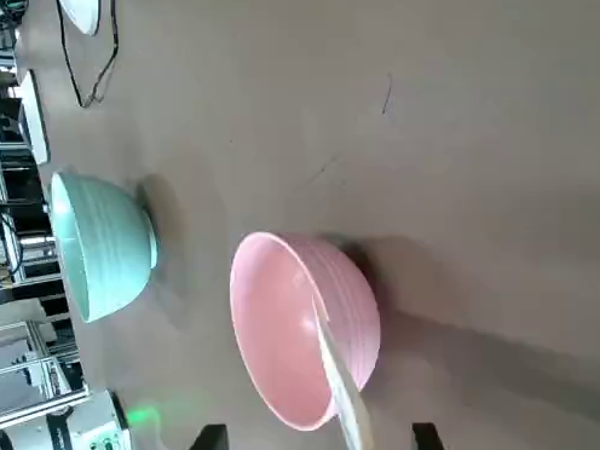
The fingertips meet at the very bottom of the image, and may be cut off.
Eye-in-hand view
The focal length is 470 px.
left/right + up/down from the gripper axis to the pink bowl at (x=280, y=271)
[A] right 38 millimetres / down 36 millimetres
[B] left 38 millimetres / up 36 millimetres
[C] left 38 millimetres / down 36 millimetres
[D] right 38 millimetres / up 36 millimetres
[B]
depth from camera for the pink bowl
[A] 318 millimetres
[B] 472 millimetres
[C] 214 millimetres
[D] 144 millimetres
[A]
